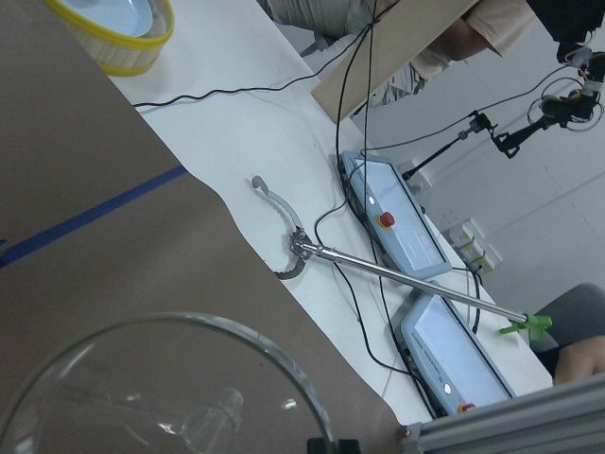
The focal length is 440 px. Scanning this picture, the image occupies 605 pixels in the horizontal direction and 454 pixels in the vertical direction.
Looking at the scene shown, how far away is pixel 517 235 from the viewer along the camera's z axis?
2.25 metres

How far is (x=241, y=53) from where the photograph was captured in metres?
0.89

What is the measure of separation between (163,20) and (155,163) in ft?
1.13

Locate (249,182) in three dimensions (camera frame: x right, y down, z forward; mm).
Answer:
(-85, -75, 691)

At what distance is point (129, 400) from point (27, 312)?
0.11m

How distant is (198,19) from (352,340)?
2.148 ft

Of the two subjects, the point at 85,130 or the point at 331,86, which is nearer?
the point at 85,130

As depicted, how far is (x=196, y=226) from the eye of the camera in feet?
1.39

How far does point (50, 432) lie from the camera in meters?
0.21

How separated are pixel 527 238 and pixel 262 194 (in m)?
1.95

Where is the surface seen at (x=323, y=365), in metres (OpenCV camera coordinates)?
(0.021, 0.138, 0.446)

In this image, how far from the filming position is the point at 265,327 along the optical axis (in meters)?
0.42

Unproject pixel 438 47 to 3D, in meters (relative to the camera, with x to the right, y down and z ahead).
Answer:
(0.400, -0.538, 1.300)

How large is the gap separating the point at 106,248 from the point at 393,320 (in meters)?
0.54

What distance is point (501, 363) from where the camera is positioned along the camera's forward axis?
3.159ft

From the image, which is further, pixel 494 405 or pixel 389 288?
pixel 389 288

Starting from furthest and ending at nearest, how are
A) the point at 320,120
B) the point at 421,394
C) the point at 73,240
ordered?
the point at 320,120
the point at 421,394
the point at 73,240

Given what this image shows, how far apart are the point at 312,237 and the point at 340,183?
19.9cm

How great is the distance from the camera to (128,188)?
0.39 m

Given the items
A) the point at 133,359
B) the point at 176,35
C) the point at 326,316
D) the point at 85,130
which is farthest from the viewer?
the point at 176,35

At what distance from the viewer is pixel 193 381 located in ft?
0.84

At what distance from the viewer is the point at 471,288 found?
104.8 cm

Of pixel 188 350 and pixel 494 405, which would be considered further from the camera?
pixel 494 405
